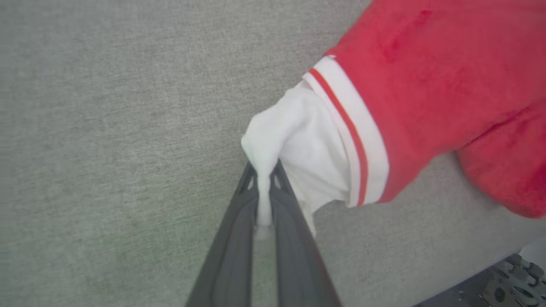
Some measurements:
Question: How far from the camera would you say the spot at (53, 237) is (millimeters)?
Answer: ~112 mm

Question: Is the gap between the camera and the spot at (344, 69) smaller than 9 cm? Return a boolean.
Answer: False

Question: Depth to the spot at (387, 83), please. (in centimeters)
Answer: ~11.2 cm

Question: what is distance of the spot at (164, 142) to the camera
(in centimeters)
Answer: ~12.7 cm

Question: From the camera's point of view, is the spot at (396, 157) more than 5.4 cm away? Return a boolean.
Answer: True

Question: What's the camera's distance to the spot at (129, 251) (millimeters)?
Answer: ~117 mm

